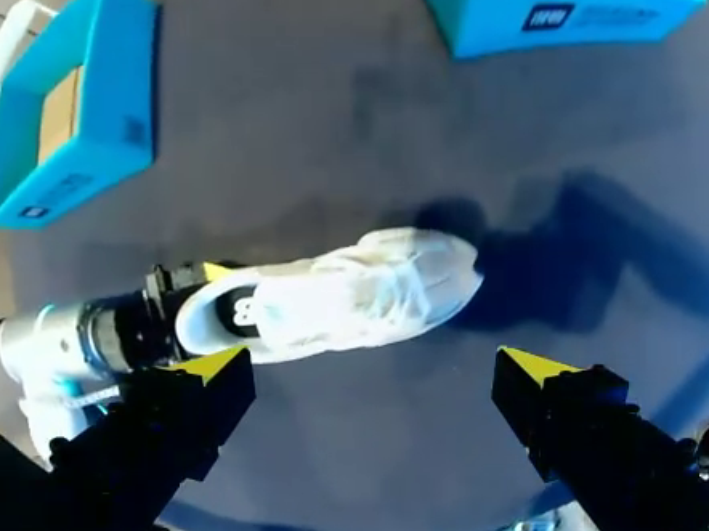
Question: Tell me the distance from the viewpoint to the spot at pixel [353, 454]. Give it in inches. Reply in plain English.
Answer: Along the camera's viewing axis, the spot at pixel [353, 454] is 14.9 in out.

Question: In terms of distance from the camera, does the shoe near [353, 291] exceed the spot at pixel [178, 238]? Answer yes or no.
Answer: no

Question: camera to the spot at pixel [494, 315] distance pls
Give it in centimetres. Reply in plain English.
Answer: From the viewpoint of this photo, the spot at pixel [494, 315] is 34.0 cm away.

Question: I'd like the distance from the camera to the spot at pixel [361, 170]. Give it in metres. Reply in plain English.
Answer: Seen from the camera, the spot at pixel [361, 170] lies at a depth of 0.349 m.

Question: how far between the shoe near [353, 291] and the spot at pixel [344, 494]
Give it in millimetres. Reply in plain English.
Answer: Straight-line distance, the shoe near [353, 291] to the spot at pixel [344, 494]: 320 mm.

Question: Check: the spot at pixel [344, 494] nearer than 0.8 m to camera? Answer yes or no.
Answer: yes

